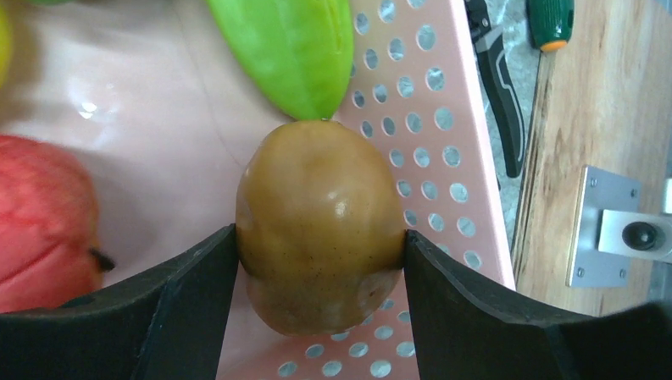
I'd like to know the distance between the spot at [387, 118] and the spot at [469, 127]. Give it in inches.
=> Around 1.6 in.
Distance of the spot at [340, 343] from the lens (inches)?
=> Around 6.8 in.
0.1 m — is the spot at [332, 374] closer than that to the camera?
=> No.
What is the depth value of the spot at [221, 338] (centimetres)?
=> Around 12.2 cm.
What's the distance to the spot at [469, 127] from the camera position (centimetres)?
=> Around 13.2 cm.
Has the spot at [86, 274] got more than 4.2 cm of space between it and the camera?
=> Yes.
